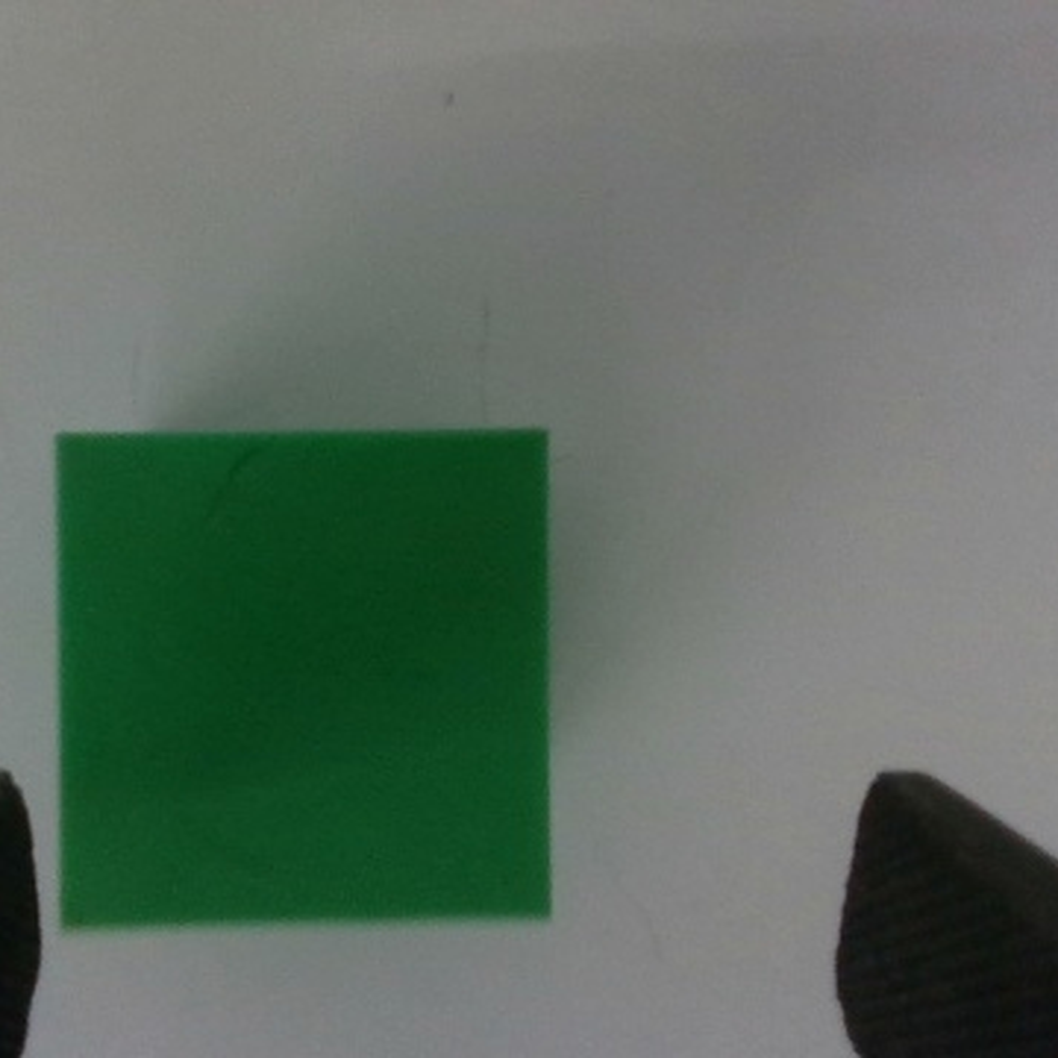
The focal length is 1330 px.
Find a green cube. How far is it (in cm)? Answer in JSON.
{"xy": [304, 630], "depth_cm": 13.7}
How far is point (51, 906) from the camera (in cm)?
18.4
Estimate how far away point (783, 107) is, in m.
0.183
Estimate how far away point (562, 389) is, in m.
0.183
